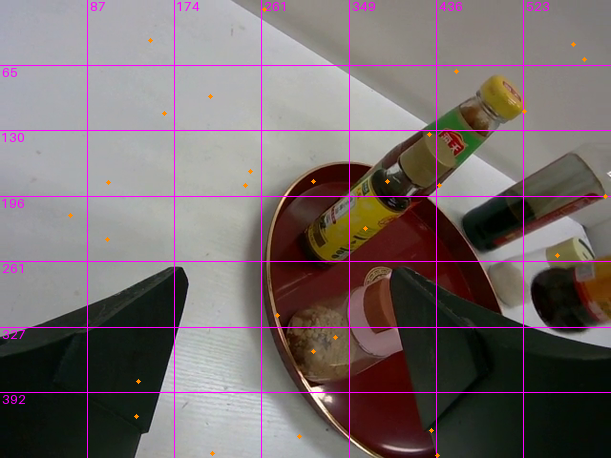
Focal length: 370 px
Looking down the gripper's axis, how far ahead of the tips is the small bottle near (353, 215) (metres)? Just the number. 0.112
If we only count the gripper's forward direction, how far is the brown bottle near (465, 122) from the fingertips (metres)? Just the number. 0.153
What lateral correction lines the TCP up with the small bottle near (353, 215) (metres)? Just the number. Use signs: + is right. 0.047
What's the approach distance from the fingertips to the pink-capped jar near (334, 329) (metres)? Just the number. 0.029
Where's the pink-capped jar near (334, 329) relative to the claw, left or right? right
